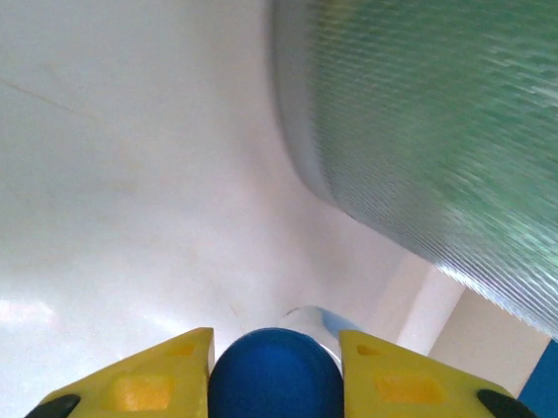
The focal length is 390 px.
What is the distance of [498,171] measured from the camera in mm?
88

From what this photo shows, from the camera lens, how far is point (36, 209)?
91mm

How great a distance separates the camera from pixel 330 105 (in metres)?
0.117

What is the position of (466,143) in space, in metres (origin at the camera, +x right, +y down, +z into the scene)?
(0.043, -0.015, 0.090)

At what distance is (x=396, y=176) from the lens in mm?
115

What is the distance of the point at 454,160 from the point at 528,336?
64.0cm

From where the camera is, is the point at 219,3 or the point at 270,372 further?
the point at 219,3

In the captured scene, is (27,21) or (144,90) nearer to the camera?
(27,21)

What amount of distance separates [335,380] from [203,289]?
8.2 centimetres

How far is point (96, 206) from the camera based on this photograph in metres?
0.103

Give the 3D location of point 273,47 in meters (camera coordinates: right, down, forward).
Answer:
(-0.002, -0.051, 0.122)

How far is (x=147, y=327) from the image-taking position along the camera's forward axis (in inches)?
5.33

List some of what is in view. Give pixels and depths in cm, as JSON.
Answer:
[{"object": "blue cap", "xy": [275, 390], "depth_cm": 7.2}, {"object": "bin", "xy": [448, 119], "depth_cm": 9.1}]

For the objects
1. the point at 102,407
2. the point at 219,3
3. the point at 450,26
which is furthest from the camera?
the point at 219,3

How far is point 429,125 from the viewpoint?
0.312 ft

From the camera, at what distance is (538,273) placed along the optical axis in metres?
0.099

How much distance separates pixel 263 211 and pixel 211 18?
75 mm

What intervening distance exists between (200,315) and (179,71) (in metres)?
0.094
